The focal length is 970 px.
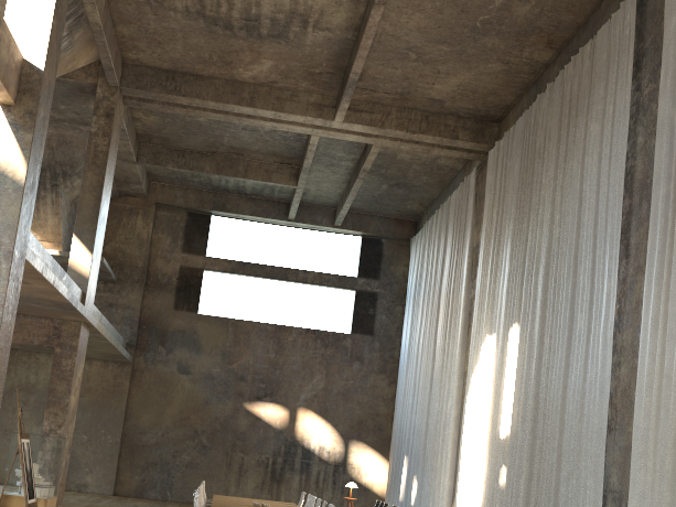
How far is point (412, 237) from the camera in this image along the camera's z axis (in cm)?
3017

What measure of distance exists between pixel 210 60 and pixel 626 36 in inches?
355

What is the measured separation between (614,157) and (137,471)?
1911cm

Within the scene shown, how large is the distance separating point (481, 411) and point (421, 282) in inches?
341

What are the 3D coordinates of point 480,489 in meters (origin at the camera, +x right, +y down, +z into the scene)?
(2.68, 4.46, 17.95)

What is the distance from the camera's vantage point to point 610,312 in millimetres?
12959

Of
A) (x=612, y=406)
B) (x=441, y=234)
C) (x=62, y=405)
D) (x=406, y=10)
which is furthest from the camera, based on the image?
(x=441, y=234)

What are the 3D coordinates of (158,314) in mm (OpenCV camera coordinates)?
(-5382, 1850, 29090)

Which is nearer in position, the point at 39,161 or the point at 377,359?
the point at 39,161

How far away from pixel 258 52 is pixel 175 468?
45.9 ft

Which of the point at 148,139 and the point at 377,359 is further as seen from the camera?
the point at 377,359

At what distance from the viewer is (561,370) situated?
14.5 m

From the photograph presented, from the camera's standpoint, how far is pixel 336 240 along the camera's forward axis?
195ft

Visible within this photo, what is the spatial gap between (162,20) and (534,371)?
9.41 meters

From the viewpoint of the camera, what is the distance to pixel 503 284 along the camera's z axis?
60.6 ft

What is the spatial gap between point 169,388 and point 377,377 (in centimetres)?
628

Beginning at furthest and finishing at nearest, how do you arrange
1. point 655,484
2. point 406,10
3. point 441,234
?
point 441,234, point 406,10, point 655,484

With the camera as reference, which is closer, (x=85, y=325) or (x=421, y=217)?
(x=85, y=325)

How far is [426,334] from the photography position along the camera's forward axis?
25.4 m

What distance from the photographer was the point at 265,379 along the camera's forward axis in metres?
29.1

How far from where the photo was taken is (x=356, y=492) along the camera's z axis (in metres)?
28.7

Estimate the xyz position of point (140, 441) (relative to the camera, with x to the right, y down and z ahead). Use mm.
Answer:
(-5798, 5533, 28277)

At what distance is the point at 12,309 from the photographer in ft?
41.6
